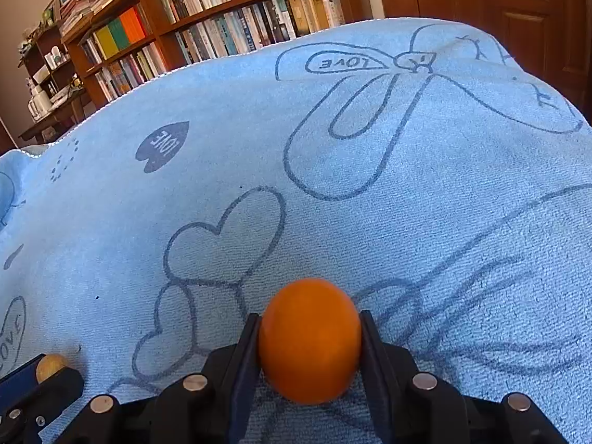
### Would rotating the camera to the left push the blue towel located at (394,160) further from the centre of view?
yes

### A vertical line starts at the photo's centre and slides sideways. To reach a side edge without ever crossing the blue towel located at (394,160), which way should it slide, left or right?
left

